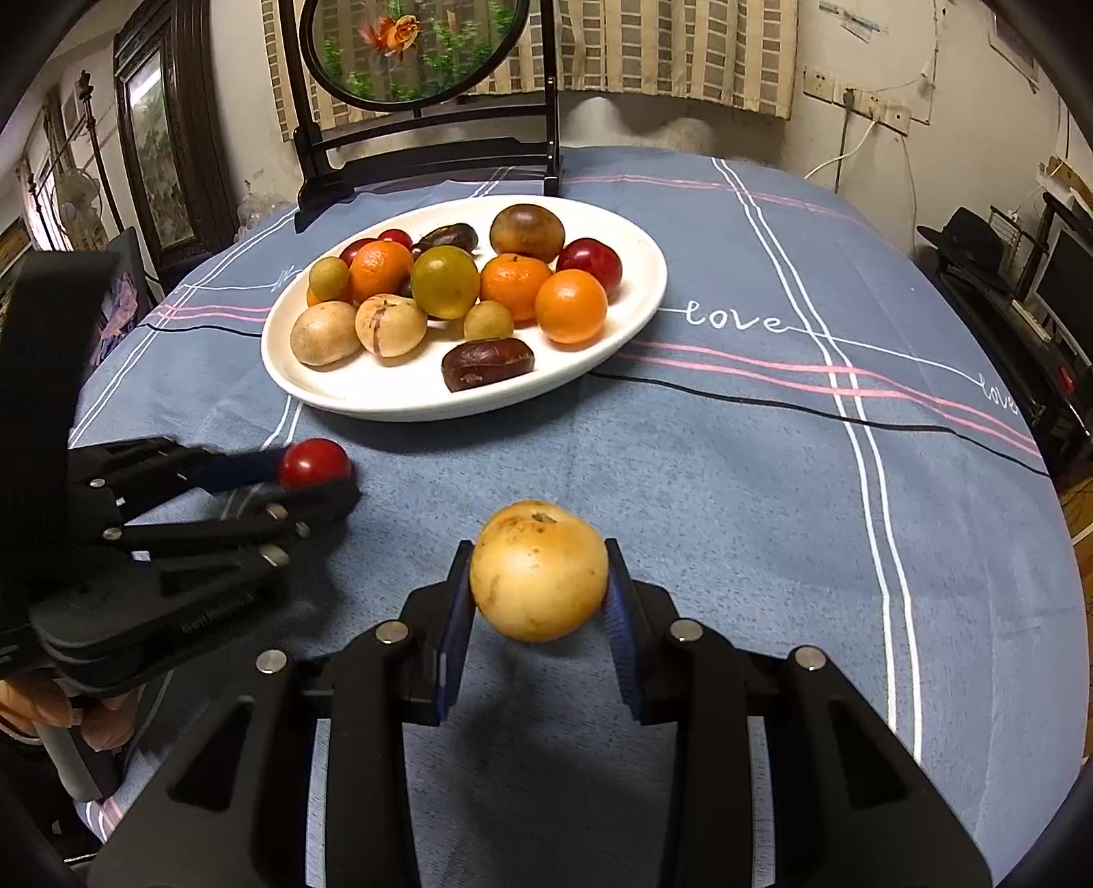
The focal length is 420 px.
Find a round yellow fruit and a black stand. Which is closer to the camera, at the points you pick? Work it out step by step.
Round yellow fruit: pixel (537, 562), depth ≈ 9.3 cm
Black stand: pixel (328, 186), depth ≈ 46.3 cm
Depths: 9.3 < 46.3
Closer: round yellow fruit
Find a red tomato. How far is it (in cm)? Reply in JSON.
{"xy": [316, 460], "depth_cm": 15.9}
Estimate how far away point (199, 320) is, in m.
0.302
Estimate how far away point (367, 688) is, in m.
0.060
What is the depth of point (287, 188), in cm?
109.9
